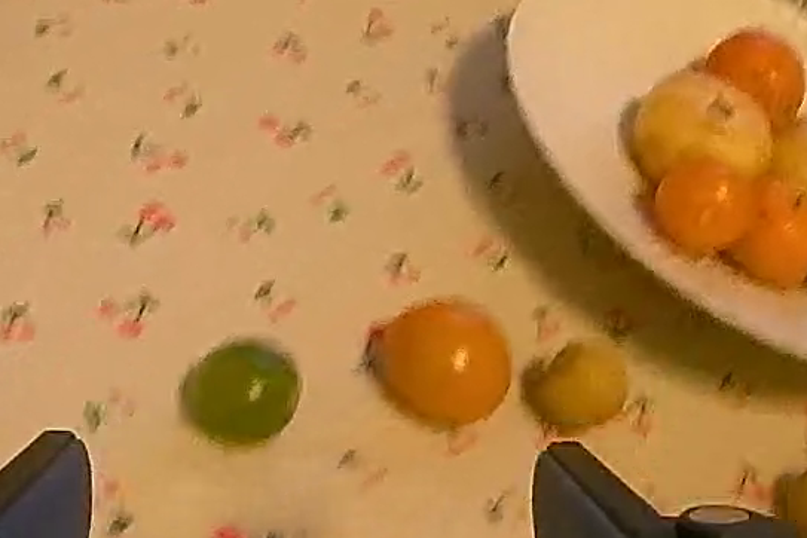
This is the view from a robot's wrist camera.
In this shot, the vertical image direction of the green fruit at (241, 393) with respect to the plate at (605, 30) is down.
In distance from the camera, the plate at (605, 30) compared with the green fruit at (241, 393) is farther.
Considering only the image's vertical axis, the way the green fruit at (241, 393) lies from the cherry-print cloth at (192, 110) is down.
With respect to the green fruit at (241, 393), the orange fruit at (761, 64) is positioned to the right in the frame.
